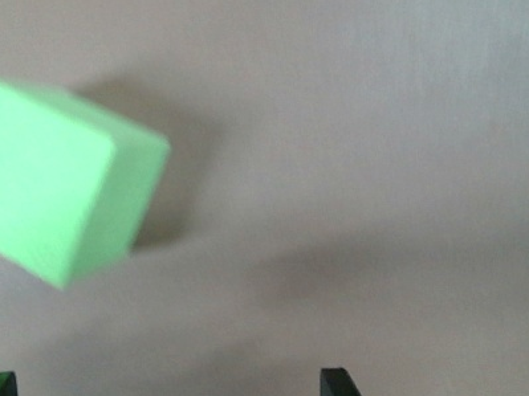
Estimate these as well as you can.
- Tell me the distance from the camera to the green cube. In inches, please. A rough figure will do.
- 7 inches
